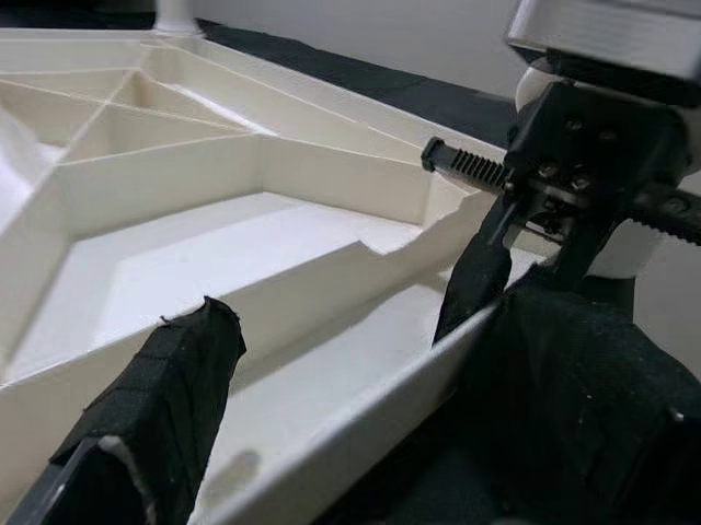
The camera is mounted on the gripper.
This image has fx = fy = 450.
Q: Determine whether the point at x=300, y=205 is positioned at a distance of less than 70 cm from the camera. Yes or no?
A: Yes.
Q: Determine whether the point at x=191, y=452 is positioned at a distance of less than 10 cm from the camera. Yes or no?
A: Yes.
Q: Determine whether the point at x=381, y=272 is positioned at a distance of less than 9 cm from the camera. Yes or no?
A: No.
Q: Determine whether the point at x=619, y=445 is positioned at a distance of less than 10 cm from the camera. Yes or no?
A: Yes.
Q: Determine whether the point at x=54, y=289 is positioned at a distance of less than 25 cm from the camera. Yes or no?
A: Yes.
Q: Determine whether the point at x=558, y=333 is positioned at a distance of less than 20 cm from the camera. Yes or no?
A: Yes.
